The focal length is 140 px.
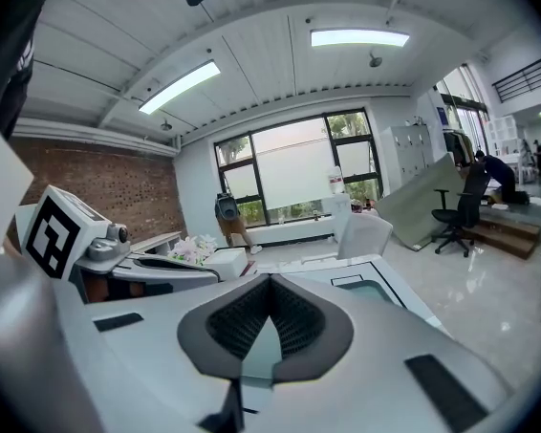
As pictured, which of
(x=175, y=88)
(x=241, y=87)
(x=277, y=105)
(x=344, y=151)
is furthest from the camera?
(x=344, y=151)

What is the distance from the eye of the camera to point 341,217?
2348 mm

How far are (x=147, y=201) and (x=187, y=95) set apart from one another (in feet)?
7.17

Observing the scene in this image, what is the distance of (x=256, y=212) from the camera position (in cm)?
334.2

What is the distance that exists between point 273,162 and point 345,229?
2.49 metres

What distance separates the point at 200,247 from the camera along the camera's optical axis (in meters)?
0.53

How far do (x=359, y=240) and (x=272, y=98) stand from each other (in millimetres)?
2966

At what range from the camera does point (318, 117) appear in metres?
2.65

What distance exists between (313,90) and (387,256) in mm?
3200

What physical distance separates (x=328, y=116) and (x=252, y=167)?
2.07m

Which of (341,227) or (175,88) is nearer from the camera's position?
(175,88)

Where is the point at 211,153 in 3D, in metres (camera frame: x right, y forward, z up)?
(-1.396, 3.079, 1.473)

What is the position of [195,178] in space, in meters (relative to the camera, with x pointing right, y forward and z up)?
(-1.828, 3.203, 0.909)

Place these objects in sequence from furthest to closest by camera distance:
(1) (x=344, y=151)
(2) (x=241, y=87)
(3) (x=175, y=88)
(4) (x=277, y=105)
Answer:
(1) (x=344, y=151)
(4) (x=277, y=105)
(2) (x=241, y=87)
(3) (x=175, y=88)

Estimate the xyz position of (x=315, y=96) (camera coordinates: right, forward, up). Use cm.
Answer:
(89.7, 222.6, 236.5)

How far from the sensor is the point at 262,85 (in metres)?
1.88

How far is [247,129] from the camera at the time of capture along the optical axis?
2.90m

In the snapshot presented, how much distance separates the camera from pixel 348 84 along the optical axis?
6.439 feet

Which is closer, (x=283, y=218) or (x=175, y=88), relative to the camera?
(x=175, y=88)

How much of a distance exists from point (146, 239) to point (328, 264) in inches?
128.19

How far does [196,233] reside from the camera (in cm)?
350.1

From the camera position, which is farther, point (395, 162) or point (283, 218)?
point (283, 218)

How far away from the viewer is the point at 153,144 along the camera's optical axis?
223.4 cm
